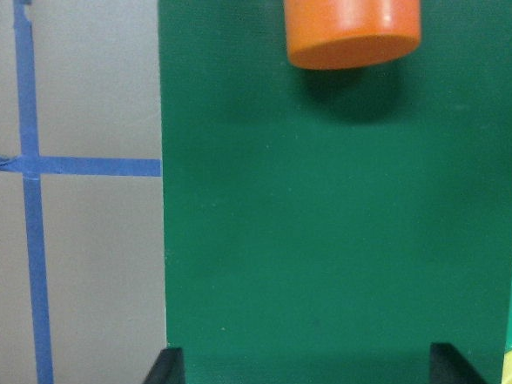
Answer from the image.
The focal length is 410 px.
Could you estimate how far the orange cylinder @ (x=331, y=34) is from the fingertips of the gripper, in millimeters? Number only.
117

